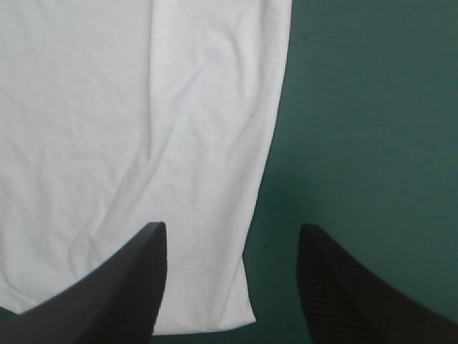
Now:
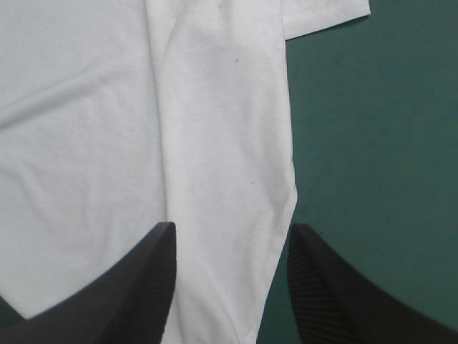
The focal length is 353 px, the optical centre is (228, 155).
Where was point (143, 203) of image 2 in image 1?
[114, 204]
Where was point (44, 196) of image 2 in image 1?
[17, 205]
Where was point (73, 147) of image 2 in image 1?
[39, 153]
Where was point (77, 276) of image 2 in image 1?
[59, 279]
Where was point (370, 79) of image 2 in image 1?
[338, 54]
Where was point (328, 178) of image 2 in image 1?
[298, 164]
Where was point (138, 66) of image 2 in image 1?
[94, 62]
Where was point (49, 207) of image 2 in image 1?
[22, 215]
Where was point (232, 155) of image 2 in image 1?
[196, 150]
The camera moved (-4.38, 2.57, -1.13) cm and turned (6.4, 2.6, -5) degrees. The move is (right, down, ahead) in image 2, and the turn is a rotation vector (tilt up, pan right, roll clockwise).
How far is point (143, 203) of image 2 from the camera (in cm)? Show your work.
Match in image 1: (114, 204)
Lens distortion: small
Corrected for the turn = (114, 204) rotated by (-6.4, -2.6, 5) degrees = (88, 235)
Parallax in x = 88 − 143 = -55 px
Pixels from centre = 88 − 228 = -140 px
Depth = (focal length × move right − pixels from centre × move ahead) / parallax = (353 × (-4.38) − (-140) × (-1.13)) / (-55) = (-1546.14 − 158.2) / (-55) = -1704.34 / (-55) = 31.0 cm
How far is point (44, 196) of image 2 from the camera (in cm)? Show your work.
Match in image 1: (17, 205)
Lens distortion: small
Corrected for the turn = (17, 205) rotated by (-6.4, -2.6, 5) degrees = (-15, 228)
Parallax in x = -15 − 44 = -59 px
Pixels from centre = -15 − 228 = -243 px
Depth = (focal length × move right − pixels from centre × move ahead) / parallax = (353 × (-4.38) − (-243) × (-1.13)) / (-59) = (-1546.14 − 274.59) / (-59) = -1820.73 / (-59) = 30.9 cm
